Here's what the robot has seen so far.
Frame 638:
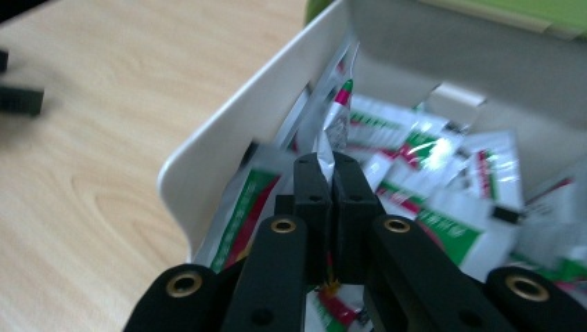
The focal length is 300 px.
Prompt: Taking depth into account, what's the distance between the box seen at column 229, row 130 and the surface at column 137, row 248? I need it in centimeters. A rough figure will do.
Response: 13 cm

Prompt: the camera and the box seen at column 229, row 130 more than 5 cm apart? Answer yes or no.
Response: Yes

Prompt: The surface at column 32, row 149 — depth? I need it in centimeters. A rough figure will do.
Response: 24 cm

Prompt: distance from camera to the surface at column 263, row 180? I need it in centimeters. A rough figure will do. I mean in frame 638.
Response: 10 cm

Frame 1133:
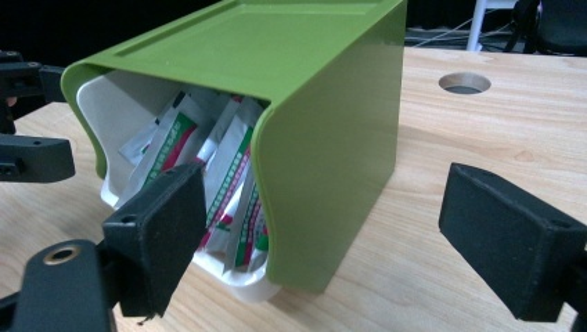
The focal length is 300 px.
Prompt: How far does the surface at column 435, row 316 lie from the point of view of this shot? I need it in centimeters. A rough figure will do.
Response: 16 cm

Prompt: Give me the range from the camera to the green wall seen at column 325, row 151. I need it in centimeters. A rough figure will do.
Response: 13 cm

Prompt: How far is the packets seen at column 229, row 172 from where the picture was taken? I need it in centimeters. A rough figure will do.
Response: 13 cm

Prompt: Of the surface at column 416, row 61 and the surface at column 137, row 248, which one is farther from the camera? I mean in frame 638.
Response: The surface at column 137, row 248

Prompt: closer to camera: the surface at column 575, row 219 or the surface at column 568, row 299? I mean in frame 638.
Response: The surface at column 568, row 299

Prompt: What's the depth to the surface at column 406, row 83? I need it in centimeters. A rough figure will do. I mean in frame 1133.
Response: 34 cm

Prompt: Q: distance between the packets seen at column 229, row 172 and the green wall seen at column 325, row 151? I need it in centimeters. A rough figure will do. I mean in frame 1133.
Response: 4 cm

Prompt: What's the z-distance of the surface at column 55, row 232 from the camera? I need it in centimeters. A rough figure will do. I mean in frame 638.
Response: 20 cm

